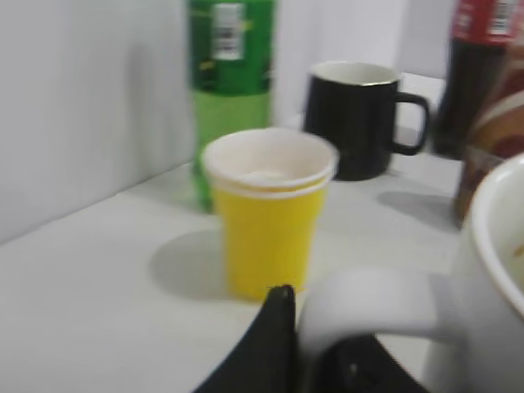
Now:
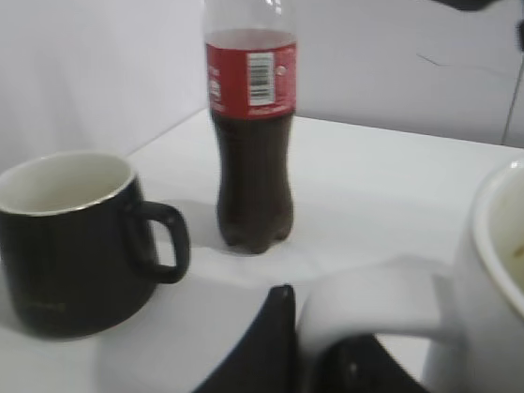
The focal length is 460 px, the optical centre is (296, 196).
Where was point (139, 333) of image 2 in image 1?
[383, 185]
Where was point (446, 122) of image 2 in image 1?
out of view
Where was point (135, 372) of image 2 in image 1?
[388, 202]
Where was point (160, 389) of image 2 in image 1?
[408, 212]
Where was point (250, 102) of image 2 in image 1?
[488, 31]
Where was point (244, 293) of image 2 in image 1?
[454, 178]
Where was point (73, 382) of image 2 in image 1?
[348, 199]
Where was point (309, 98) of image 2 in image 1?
hidden
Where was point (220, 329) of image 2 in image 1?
[441, 192]
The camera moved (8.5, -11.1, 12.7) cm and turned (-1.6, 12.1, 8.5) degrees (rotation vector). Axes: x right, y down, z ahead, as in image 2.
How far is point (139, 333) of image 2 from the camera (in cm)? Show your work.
In image 1: (383, 185)
Lens distortion: small
With the camera's turn undone = (383, 185) rotated by (1.6, -12.1, -8.5) degrees = (282, 167)
Parallax in y = 167 - 333 = -166 px
Pixels from centre = 167 - 196 = -29 px
Depth = (focal length · move down - pixels from centre · move ahead) / parallax = (460 · (-11.1) - (-29) · 12.7) / (-166) = (-5106 - (-368.3)) / (-166) = -4737.7 / (-166) = 28.5 cm
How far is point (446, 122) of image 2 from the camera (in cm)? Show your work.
In image 1: out of view, so can't triangulate
Estimated depth ≈ 58.9 cm
